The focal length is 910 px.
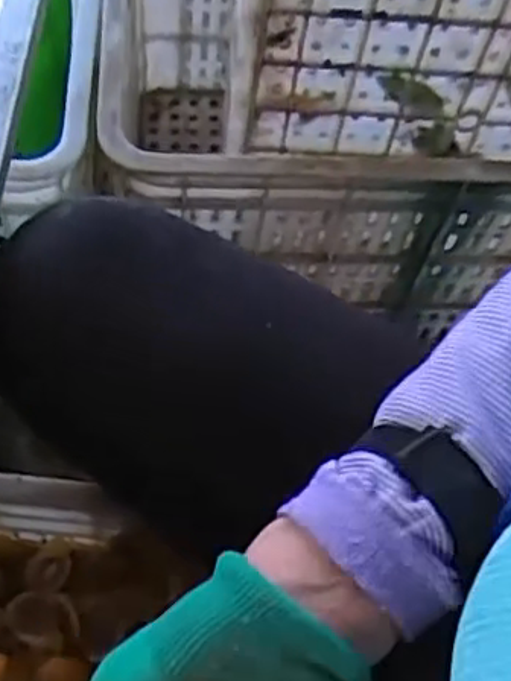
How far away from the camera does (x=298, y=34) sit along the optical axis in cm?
59.8

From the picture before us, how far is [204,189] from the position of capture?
64.4 cm

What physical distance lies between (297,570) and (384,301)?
1.662 feet

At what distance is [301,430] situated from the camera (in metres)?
0.470

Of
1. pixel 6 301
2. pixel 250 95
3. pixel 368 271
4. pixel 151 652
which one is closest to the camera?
pixel 151 652

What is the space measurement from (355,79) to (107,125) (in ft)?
0.548

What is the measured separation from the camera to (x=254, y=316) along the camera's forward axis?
0.445 m

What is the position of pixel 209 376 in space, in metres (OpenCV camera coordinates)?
(-0.024, 0.018, 0.456)

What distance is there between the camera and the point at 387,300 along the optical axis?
31.34 inches

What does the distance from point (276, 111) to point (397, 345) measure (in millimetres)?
256

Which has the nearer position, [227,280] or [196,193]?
[227,280]

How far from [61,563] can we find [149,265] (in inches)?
8.30

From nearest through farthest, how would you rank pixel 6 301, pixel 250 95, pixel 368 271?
1. pixel 6 301
2. pixel 250 95
3. pixel 368 271

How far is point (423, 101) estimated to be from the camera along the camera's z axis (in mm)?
651

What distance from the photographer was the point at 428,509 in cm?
31.2

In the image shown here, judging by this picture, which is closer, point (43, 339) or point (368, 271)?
point (43, 339)

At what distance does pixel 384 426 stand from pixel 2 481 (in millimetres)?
258

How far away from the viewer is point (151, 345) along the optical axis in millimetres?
446

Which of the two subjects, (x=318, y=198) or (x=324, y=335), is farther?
(x=318, y=198)

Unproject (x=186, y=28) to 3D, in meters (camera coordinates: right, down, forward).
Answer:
(-0.065, -0.281, 0.860)

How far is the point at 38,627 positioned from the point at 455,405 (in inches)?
11.26

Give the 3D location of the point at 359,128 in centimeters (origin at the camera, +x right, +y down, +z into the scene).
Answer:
(7.2, -14.7, 67.3)

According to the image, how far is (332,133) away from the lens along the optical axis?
67.5cm
